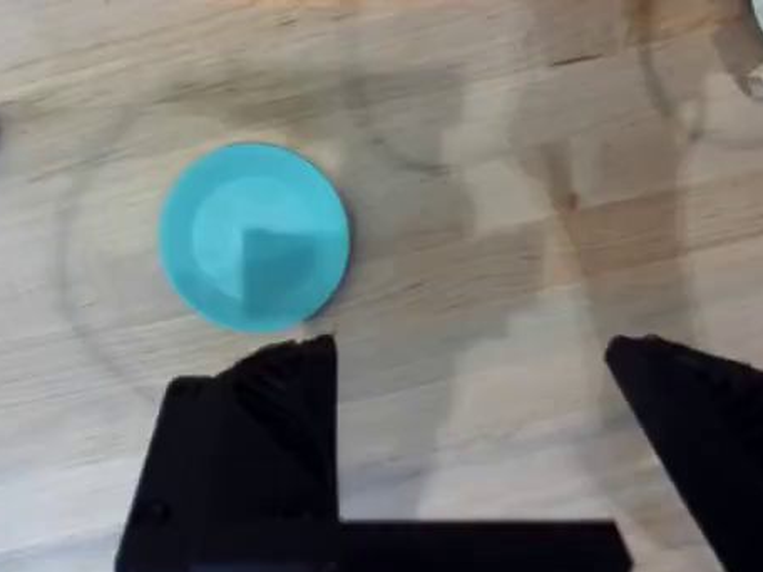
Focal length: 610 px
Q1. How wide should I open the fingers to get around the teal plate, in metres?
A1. Approx. 0.114 m.

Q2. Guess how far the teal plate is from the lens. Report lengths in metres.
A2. Approx. 0.373 m.

